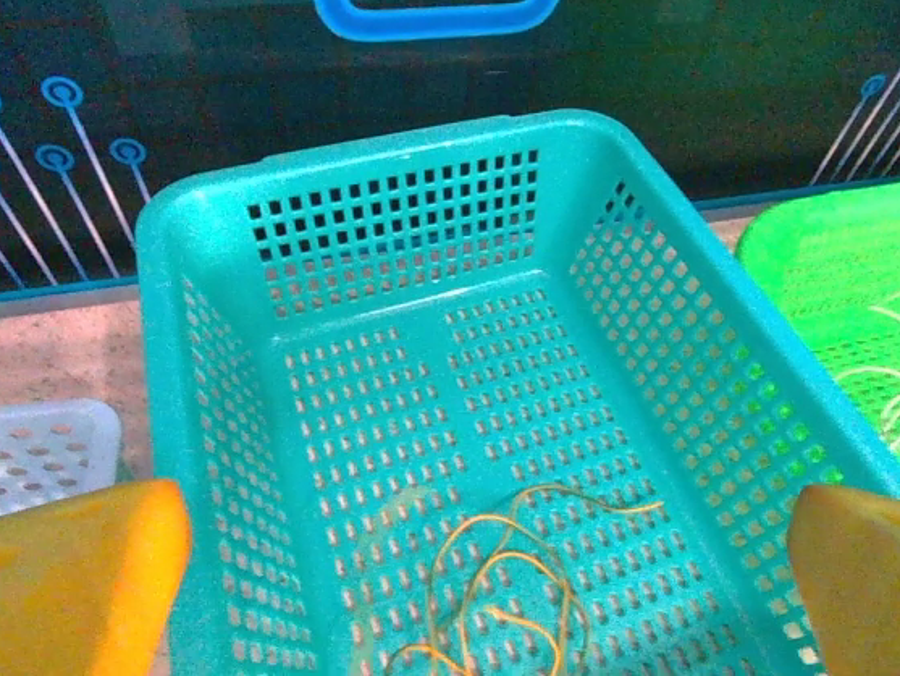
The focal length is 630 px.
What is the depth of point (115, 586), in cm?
7.9
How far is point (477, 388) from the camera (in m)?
0.361
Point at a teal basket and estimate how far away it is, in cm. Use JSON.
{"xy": [398, 160], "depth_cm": 33.5}
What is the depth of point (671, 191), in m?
0.329
